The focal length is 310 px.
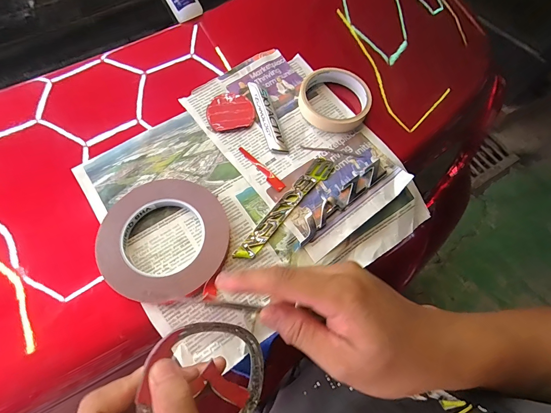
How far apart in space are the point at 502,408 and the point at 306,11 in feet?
6.76

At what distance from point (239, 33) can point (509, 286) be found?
190.9 centimetres

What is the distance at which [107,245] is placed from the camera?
29.8 centimetres

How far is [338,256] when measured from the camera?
322mm

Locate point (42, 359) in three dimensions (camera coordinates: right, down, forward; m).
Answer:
(-0.306, 0.201, 0.407)

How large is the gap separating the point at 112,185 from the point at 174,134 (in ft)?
0.30

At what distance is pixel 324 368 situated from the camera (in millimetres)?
205

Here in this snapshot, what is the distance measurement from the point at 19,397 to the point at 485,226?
1.80 m

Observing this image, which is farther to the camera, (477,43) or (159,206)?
(477,43)

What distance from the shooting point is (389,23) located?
1.27 m

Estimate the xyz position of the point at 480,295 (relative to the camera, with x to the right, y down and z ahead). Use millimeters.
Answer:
(927, 400, 1398)

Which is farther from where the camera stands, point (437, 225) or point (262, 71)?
point (437, 225)

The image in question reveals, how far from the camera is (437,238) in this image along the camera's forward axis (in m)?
0.85

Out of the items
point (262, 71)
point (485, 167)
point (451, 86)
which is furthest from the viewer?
point (485, 167)

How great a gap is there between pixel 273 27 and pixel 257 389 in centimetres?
196.8

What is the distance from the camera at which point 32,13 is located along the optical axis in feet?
1.29

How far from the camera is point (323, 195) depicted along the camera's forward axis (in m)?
0.34

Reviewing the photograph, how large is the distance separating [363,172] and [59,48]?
41.3cm

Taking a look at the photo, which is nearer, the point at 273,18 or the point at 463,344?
the point at 463,344

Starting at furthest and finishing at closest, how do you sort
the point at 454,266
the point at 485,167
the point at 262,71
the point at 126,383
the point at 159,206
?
the point at 485,167, the point at 454,266, the point at 262,71, the point at 159,206, the point at 126,383

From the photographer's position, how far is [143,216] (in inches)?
12.79

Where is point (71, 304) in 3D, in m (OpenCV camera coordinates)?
(-0.290, 0.140, 0.440)

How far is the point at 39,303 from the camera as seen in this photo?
1.337ft
